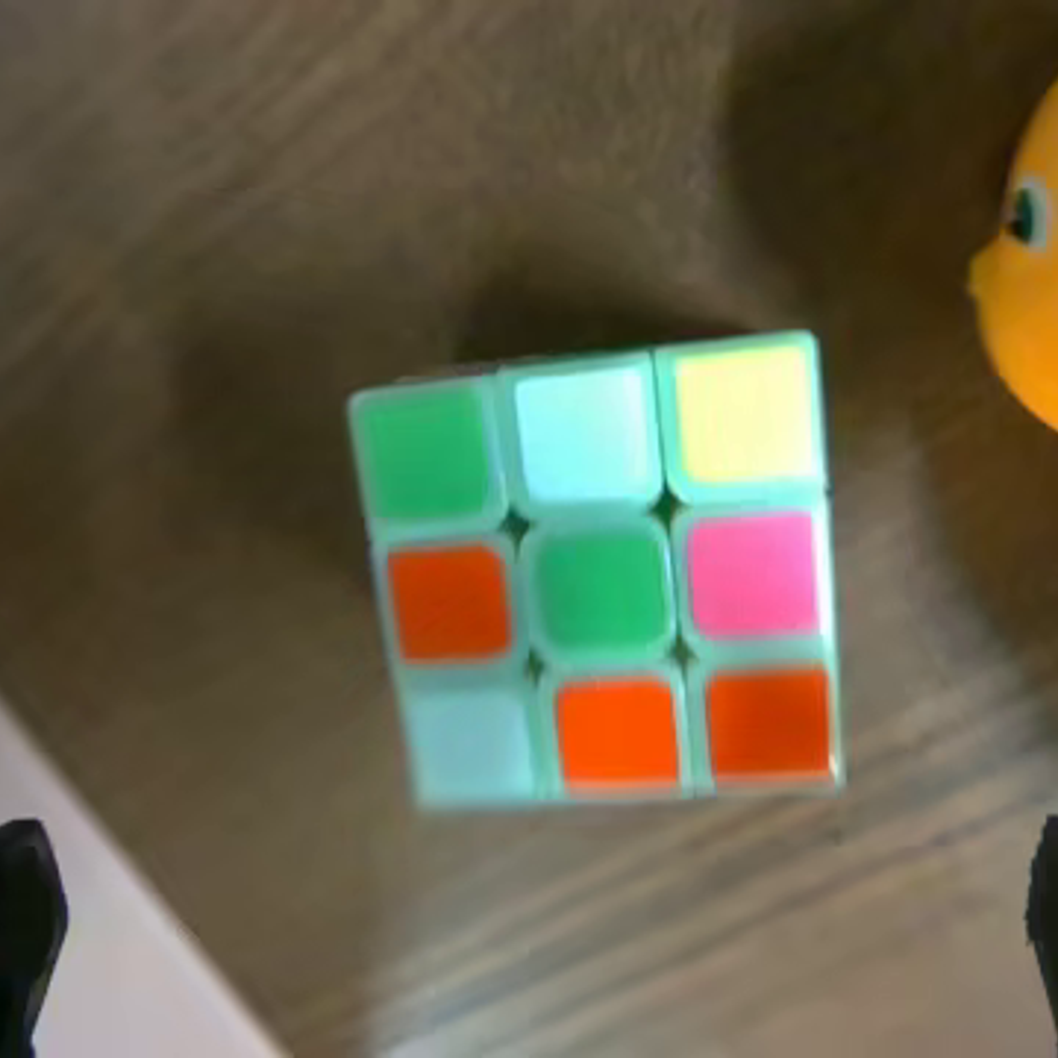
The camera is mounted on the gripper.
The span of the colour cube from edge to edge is 5.7 centimeters.
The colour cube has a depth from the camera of 11.7 centimeters.
